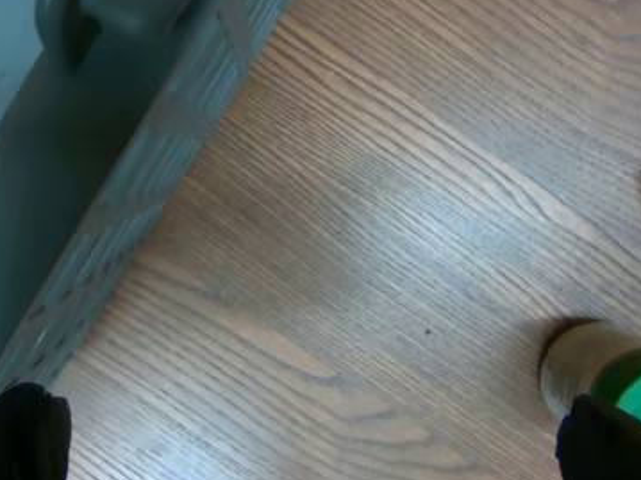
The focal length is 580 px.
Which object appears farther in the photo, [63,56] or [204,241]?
[204,241]

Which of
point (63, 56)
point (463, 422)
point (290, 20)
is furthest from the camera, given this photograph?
point (463, 422)

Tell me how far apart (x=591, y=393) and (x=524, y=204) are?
0.373ft

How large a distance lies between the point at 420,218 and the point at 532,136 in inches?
3.27

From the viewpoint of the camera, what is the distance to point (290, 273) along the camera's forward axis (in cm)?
35.2

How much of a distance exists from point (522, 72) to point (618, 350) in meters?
0.17

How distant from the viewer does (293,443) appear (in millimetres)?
362

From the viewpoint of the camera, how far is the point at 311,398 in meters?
0.36

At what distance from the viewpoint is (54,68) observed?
0.12 metres

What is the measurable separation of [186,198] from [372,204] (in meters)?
0.11

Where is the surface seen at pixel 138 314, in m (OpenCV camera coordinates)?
(-0.111, 0.046, 0.354)

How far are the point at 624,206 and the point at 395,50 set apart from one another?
6.53 inches

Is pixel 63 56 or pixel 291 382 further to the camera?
pixel 291 382

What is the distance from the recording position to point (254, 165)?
0.35m

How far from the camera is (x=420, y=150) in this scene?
34.6 cm

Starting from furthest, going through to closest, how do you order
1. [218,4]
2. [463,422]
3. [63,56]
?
[463,422]
[218,4]
[63,56]

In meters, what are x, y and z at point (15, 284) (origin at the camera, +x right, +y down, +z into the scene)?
(-0.068, 0.010, 0.129)

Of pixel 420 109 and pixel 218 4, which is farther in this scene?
pixel 420 109

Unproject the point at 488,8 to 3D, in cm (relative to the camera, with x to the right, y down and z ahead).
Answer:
(9.9, -13.8, 33.9)

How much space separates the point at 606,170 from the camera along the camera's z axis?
1.142ft

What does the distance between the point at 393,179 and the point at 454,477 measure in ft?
0.61

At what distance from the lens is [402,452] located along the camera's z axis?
363 mm

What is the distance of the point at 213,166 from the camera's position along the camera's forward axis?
0.35 meters
